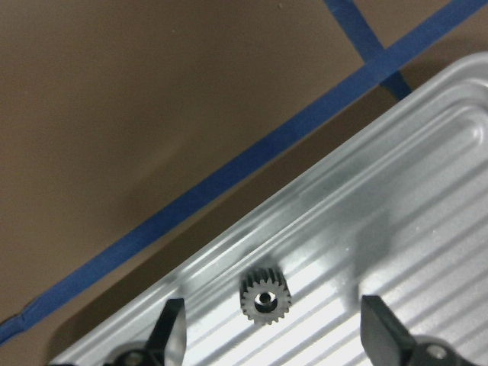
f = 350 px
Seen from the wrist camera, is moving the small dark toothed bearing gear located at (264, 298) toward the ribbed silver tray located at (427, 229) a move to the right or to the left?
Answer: Right
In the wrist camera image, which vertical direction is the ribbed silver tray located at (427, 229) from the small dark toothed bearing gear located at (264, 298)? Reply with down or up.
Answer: Up
